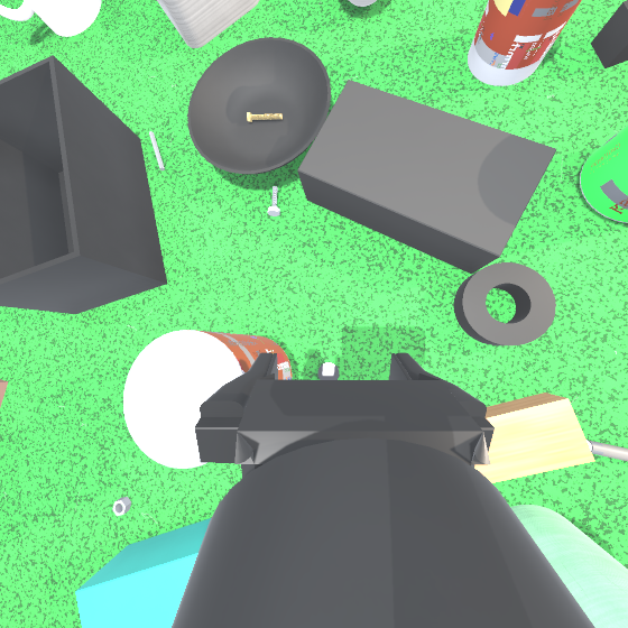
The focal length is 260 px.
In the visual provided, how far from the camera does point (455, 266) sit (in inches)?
8.93

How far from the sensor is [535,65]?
8.99 inches

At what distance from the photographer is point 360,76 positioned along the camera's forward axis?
265mm

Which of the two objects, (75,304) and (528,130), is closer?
(528,130)

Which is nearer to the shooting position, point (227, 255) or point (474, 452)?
point (474, 452)

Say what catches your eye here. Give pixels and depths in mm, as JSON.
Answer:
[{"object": "block", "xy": [534, 437], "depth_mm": 185}, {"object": "coin", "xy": [328, 371], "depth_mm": 234}, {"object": "bolt", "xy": [274, 210], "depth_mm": 250}, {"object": "can", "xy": [183, 386], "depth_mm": 138}, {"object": "bowl", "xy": [259, 91], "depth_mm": 276}, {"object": "nut", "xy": [121, 506], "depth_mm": 251}]

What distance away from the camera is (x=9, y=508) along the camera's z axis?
270 mm

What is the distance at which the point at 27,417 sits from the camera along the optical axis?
0.280 metres

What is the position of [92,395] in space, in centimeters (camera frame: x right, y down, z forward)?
(-23.2, 8.5, 27.1)

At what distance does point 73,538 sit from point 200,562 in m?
0.354

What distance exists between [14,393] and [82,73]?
1.293 ft

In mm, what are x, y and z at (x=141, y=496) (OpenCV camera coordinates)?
(-166, 176, 250)

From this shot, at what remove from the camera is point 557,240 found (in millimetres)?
219

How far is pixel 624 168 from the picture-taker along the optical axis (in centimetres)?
18.3

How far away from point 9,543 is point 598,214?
0.638 metres

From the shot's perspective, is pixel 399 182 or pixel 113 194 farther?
pixel 113 194

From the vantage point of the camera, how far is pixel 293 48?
0.250 m

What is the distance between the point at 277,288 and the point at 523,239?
22.2cm
